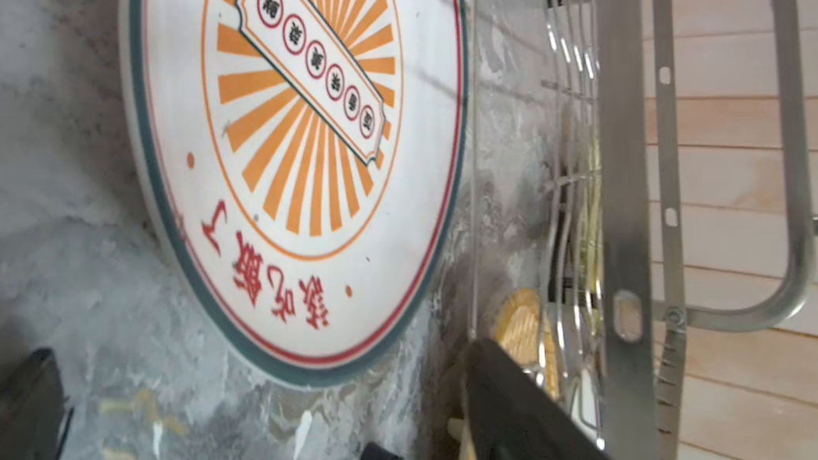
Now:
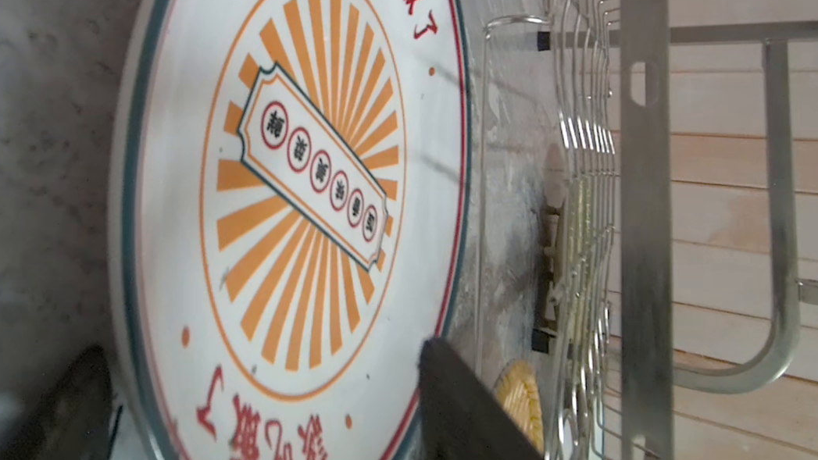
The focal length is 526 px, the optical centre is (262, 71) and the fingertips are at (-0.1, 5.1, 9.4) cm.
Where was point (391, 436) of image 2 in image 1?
[389, 314]
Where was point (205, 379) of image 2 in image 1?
[209, 203]
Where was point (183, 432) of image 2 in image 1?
[189, 229]
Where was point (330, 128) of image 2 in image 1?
[324, 23]
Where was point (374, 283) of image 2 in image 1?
[373, 178]
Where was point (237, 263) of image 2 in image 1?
[238, 120]
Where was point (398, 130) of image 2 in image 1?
[394, 43]
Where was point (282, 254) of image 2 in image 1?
[280, 124]
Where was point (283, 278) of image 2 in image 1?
[282, 146]
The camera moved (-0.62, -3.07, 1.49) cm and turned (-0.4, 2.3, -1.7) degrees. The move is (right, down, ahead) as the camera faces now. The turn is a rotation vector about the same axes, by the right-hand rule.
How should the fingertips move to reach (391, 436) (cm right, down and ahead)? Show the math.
Same point in image 1: (389, 314)
Lens distortion: small
Corrected for the turn = (389, 314) rotated by (0.4, -2.3, 1.7) degrees = (359, 311)
Shift in y = 311 - 436 = -125 px
Pixels from centre = 311 - 71 = 240 px
Depth = (focal length × move down - pixels from centre × move ahead) / shift = (526 × (-3.07) - 240 × 1.49) / (-125) = (-1614.82 - 357.6) / (-125) = -1972.42 / (-125) = 15.8 cm
Right of the camera ≈ 3.9 cm
Down from the camera ≈ 10.3 cm
From the fingertips = (right, down, depth) - fingertips = (3.9, 10.3, 15.8) - (-0.1, 5.1, 9.4) = (4.0, 5.2, 6.4) cm
Would closing now pinch that exact spot? no
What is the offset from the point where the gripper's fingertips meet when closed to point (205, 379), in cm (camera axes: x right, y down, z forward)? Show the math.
Same point in image 1: (209, 203)
Lens distortion: small
Corrected for the turn = (209, 203) rotated by (0.4, -2.3, 1.7) degrees = (184, 198)
Shift in y = 198 - 379 = -181 px
Pixels from centre = 198 - 71 = 127 px
Depth = (focal length × move down - pixels from centre × move ahead) / shift = (526 × (-3.07) - 127 × 1.49) / (-181) = (-1614.82 - 189.23) / (-181) = -1804.05 / (-181) = 10.0 cm
Right of the camera ≈ -1.1 cm
Down from the camera ≈ 5.4 cm
From the fingertips = (right, down, depth) - fingertips = (-1.1, 5.4, 10.0) - (-0.1, 5.1, 9.4) = (-1.0, 0.3, 0.6) cm
Would closing now pinch that exact spot? yes
